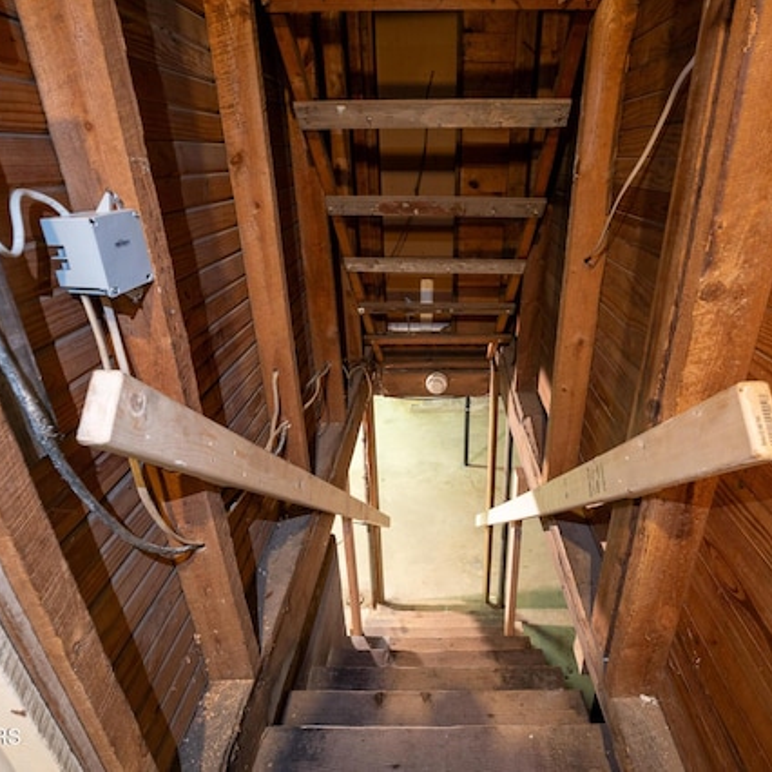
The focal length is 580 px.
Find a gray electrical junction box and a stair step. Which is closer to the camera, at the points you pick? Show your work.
Gray electrical junction box: pixel (98, 252), depth ≈ 67.1 cm
Stair step: pixel (435, 707), depth ≈ 142.2 cm
Compare the depths: 67.1 < 142.2
Closer: gray electrical junction box
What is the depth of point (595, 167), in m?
1.239
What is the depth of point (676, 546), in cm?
91.2
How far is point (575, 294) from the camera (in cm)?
137.8
